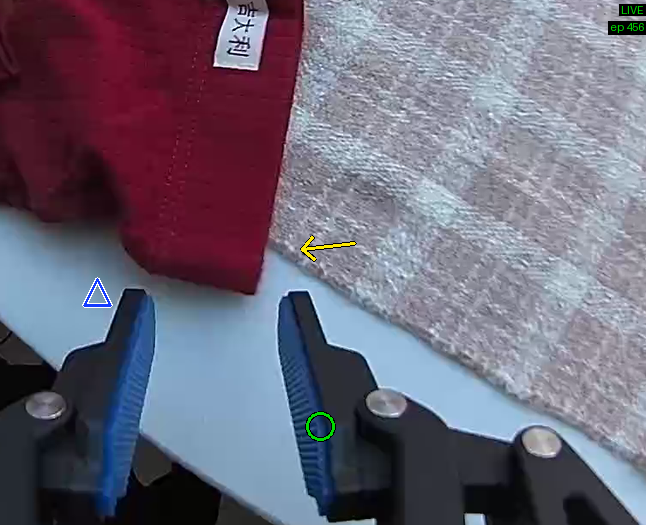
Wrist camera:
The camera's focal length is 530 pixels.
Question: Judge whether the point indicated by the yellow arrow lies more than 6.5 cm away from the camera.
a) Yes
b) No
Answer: a)

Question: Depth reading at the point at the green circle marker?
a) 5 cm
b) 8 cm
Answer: b)

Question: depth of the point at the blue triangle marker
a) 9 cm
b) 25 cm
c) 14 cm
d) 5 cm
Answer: c)

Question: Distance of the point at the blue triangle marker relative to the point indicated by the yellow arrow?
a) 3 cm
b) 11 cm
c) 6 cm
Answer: c)

